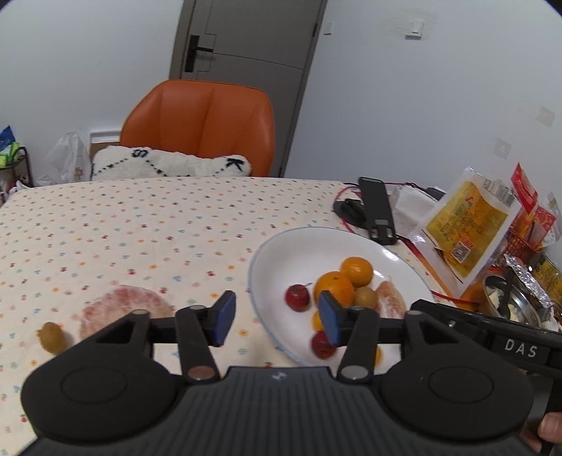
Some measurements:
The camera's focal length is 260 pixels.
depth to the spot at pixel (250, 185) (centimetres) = 47.7
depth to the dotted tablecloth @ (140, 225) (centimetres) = 31.5
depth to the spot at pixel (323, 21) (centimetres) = 127.8
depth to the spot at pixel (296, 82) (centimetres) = 154.0
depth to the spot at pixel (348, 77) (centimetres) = 118.4
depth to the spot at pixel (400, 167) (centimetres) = 97.8
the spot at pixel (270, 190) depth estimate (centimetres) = 47.5
